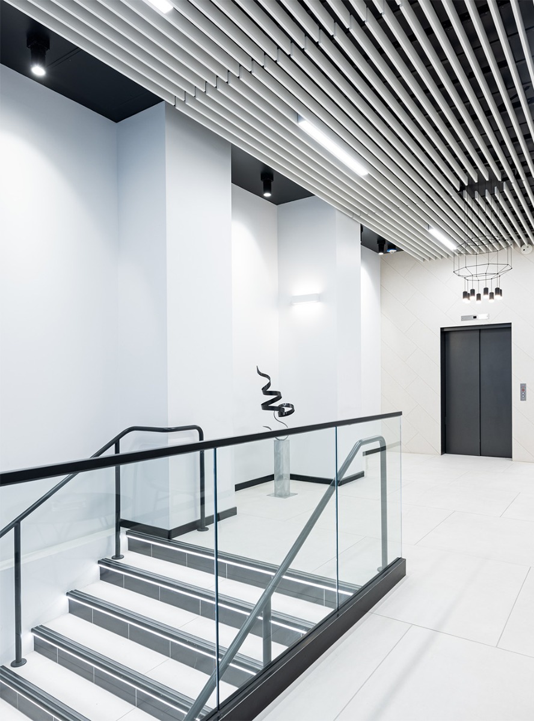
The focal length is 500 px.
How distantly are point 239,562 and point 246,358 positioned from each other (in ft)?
13.7

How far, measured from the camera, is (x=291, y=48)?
3088 mm

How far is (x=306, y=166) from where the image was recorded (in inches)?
200

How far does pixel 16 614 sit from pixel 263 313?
17.5 feet

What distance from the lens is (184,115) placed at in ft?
14.6

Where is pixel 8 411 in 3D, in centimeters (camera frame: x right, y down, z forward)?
(-189, 37, 369)

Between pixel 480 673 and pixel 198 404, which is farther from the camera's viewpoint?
pixel 198 404

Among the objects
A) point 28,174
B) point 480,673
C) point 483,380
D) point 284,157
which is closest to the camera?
point 480,673

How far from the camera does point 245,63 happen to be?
3.25 meters

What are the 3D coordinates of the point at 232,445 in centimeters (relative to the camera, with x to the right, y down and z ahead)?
(-15, 36, 212)

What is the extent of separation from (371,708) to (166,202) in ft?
12.2

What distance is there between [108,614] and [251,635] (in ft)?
2.36

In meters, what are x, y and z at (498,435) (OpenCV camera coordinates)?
(3.87, 1.25, 8.44)

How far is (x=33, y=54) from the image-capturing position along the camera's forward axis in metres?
3.43

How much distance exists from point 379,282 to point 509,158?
165 inches

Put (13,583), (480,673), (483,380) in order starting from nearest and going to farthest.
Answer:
(13,583) → (480,673) → (483,380)

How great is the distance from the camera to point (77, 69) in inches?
147

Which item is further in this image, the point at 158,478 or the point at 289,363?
the point at 289,363

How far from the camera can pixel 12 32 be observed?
10.9 ft

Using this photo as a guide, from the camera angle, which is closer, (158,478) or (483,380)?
(158,478)

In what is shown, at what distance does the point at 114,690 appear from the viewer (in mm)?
1681

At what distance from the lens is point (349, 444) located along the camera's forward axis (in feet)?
10.2

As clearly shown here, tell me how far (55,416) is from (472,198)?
16.4ft
